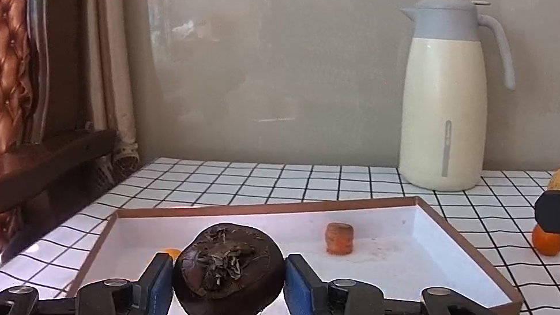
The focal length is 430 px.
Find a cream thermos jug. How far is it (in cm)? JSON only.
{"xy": [443, 135], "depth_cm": 53.4}
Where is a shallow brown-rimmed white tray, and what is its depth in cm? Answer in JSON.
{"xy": [408, 250], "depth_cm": 41.0}
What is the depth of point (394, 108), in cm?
67.6
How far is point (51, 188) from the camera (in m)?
0.623
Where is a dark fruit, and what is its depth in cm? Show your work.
Position in the image: (228, 276)
Edges: (185, 310), (270, 238)
Size in pixels = √((270 - 185)² + (310 - 238)²) = 111 px
Real size ≈ 3.7 cm
Depth = focal length × real size / size in pixels = 430 × 3.7 / 111 = 14.3 cm
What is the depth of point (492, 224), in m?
0.448
